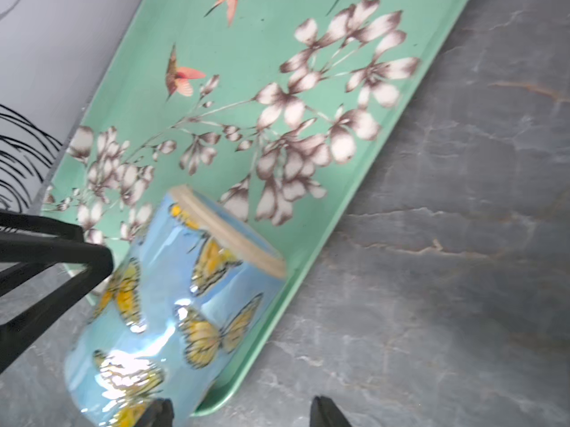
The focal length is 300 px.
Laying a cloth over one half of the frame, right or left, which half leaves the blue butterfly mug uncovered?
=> right
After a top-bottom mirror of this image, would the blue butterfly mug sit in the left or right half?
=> left
